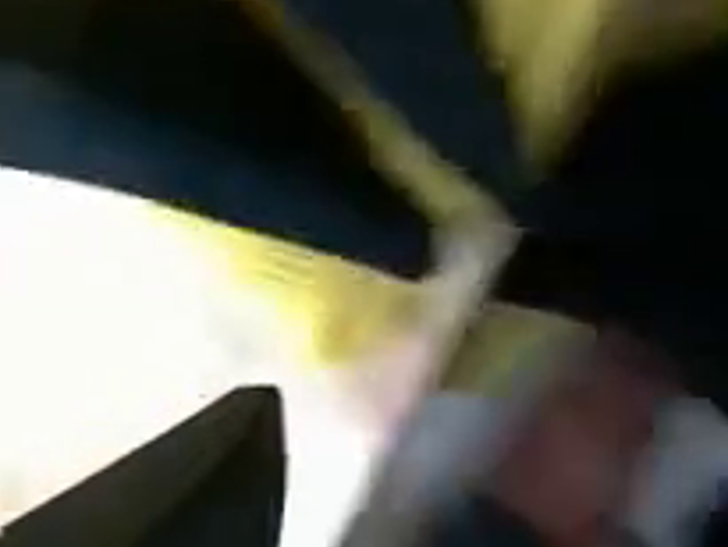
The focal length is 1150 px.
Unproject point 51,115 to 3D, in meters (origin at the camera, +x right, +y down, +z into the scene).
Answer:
(-0.028, -0.015, 0.108)

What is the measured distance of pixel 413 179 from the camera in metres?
0.13

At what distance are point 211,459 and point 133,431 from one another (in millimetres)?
126

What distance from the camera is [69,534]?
0.07m

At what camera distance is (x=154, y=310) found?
0.648 ft

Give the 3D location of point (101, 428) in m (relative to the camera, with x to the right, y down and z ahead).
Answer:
(-0.046, 0.028, 0.213)

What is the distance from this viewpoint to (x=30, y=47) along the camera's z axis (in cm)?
10.3

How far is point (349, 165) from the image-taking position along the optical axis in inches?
4.95

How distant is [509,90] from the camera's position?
12.5 cm

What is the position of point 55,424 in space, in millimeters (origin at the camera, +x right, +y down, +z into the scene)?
(-57, 28, 224)

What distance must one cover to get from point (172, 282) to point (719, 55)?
0.352 ft

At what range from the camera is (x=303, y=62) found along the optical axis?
121mm

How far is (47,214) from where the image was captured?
0.21 m

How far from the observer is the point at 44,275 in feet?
0.71
